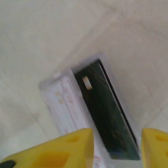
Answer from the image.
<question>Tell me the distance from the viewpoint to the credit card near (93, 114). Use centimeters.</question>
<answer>approximately 18.0cm</answer>
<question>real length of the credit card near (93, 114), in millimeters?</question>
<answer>approximately 86mm</answer>
